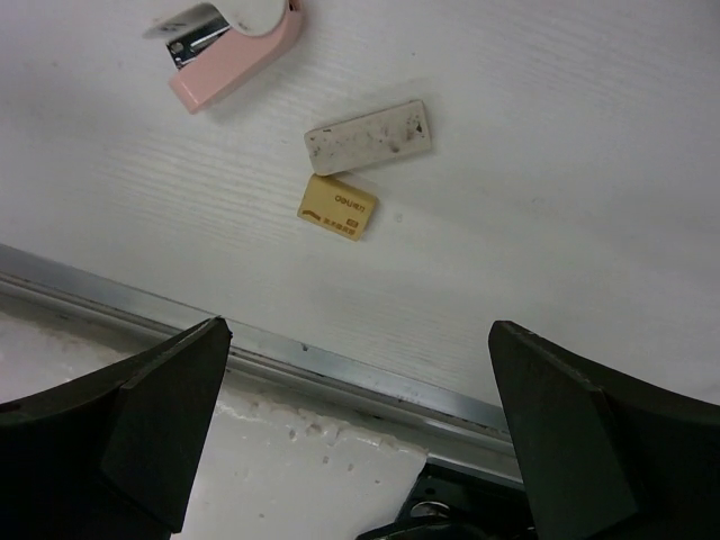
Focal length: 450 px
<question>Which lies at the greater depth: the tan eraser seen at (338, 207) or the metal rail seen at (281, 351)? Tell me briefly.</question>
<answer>The metal rail is farther.</answer>
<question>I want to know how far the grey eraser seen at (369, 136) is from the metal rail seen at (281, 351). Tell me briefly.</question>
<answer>5.8 inches or so.</answer>
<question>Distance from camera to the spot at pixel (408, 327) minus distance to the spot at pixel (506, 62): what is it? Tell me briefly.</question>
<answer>2.5 inches behind.</answer>
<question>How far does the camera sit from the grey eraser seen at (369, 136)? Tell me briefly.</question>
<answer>The grey eraser seen at (369, 136) sits about 7.5 inches away.</answer>
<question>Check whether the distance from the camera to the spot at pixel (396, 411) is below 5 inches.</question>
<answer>no</answer>
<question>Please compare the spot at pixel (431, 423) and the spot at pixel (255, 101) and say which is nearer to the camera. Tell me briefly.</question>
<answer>the spot at pixel (255, 101)</answer>
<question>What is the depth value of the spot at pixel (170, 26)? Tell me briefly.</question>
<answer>Close to 6.7 inches.</answer>
